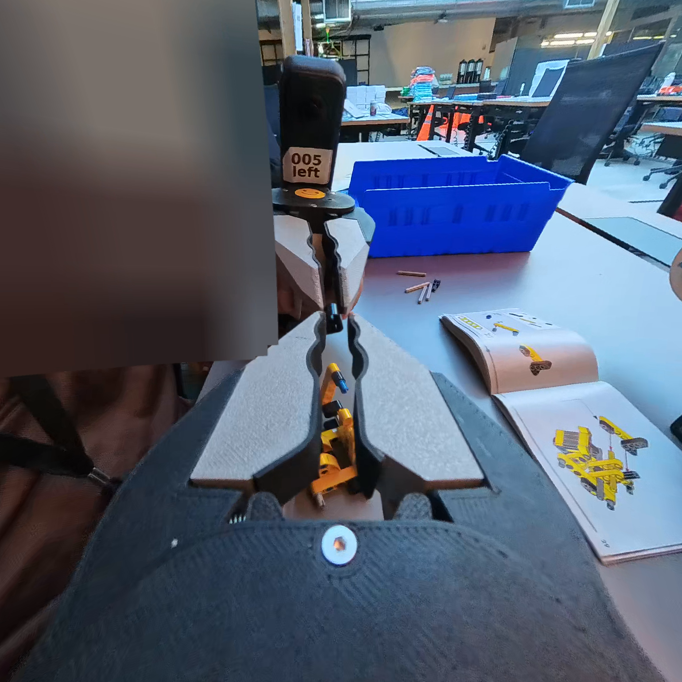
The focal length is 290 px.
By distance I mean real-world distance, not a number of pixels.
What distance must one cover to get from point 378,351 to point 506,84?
662.0cm

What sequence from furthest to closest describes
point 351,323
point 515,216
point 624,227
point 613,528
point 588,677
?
point 624,227 → point 515,216 → point 613,528 → point 351,323 → point 588,677

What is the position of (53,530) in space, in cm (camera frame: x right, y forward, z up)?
(-19.7, 19.8, -13.0)

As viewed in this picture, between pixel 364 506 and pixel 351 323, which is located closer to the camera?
pixel 351 323

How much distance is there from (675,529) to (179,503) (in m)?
0.270

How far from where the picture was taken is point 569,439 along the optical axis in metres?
0.218

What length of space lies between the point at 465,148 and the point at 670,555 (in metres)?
5.370

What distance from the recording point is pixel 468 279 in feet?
1.343

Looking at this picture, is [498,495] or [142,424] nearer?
[498,495]

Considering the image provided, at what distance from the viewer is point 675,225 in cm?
53.2

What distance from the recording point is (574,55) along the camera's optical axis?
484.6 cm

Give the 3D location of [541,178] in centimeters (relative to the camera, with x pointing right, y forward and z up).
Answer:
(30.5, 45.1, 24.6)

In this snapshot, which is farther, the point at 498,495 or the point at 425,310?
the point at 425,310

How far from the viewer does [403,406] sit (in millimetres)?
83

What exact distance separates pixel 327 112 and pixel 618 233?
1.889ft

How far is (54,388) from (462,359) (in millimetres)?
335

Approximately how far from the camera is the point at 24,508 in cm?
19.2

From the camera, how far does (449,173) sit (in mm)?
566

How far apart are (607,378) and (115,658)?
13.90 inches

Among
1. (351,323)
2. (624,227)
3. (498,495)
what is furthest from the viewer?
(624,227)

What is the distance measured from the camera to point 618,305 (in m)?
0.353

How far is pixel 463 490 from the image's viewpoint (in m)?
0.063

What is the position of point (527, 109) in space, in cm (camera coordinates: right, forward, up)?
(192.3, 307.1, 238.4)
